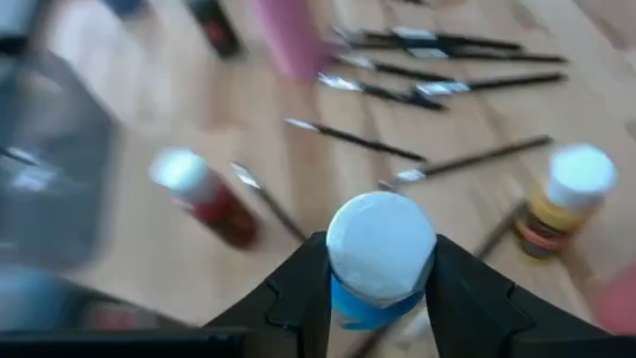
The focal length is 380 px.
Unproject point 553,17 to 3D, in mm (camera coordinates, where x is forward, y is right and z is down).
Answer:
(359, 229, -157)

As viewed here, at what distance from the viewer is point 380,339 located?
251 millimetres

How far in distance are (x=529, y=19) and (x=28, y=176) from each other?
0.539 metres

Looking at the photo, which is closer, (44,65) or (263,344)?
(263,344)

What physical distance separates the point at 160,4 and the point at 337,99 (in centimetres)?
33.3

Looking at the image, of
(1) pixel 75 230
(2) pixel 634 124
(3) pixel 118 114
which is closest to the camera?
(2) pixel 634 124

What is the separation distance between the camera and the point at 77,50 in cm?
53.1

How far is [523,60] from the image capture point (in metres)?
0.341

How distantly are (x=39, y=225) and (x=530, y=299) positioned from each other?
44.2 cm

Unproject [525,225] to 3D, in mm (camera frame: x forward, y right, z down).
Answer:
(225, 127, 28)

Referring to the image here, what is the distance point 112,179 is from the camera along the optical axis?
1.285 feet

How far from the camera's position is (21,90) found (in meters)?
0.507

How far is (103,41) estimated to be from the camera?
0.528 m

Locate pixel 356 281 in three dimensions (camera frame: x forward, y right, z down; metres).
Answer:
(0.087, 0.009, 0.024)

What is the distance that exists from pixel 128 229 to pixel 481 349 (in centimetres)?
35.2

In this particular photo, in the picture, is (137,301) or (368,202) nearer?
(368,202)

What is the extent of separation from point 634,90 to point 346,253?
13.39 inches

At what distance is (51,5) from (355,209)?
71.5 centimetres

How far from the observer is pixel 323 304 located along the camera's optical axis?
0.082 metres

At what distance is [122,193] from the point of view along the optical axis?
0.379 metres

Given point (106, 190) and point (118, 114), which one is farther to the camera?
point (118, 114)

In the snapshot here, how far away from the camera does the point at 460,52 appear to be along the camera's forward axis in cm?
36.3

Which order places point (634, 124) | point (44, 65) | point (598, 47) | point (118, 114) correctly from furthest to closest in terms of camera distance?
point (44, 65) > point (118, 114) > point (598, 47) > point (634, 124)
